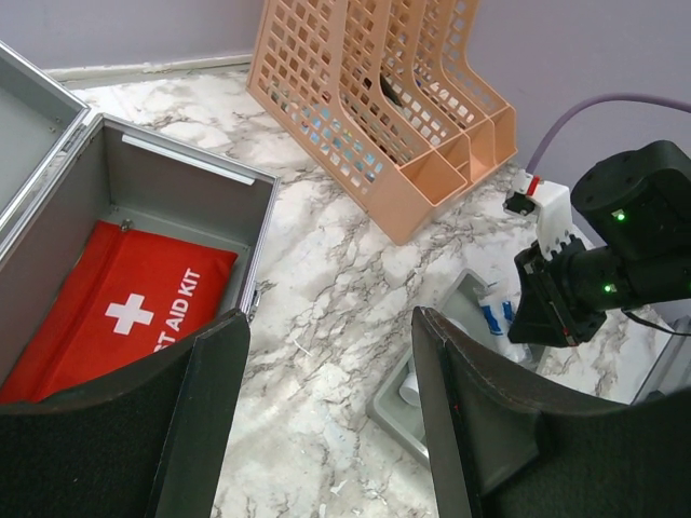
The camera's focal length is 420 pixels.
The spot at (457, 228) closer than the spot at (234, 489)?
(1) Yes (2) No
2
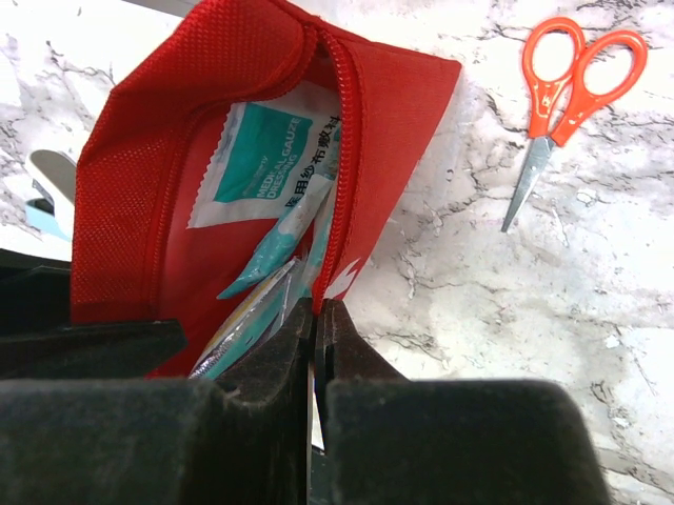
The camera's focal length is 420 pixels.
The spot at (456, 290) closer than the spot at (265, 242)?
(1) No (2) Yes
1
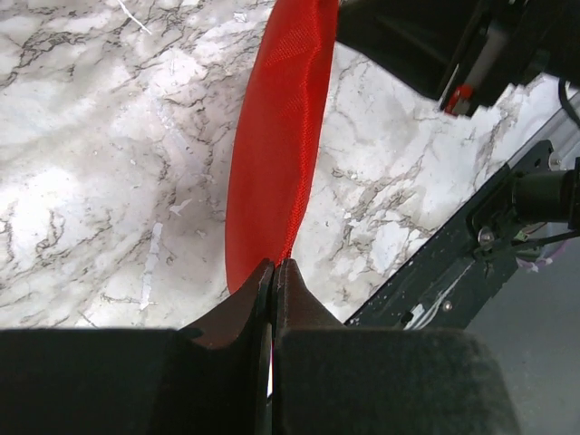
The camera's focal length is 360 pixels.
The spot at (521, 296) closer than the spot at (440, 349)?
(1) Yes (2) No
2
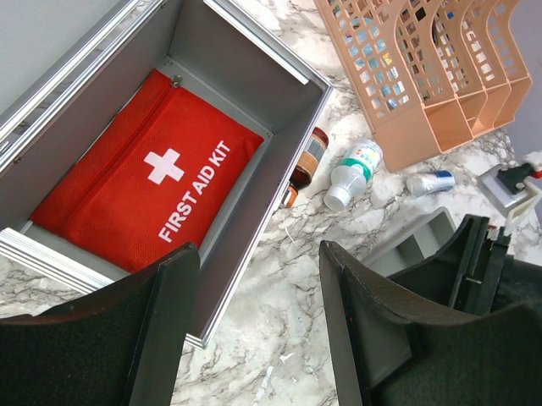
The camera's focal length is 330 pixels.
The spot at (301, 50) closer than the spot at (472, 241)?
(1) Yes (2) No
2
